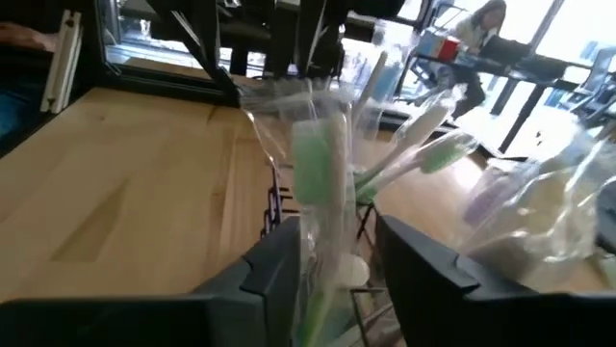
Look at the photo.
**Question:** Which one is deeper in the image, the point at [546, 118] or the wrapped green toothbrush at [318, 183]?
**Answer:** the point at [546, 118]

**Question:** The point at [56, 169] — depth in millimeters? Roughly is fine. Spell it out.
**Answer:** three hundred seventeen millimetres

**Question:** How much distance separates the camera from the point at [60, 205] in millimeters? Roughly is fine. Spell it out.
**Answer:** two hundred eighty-one millimetres

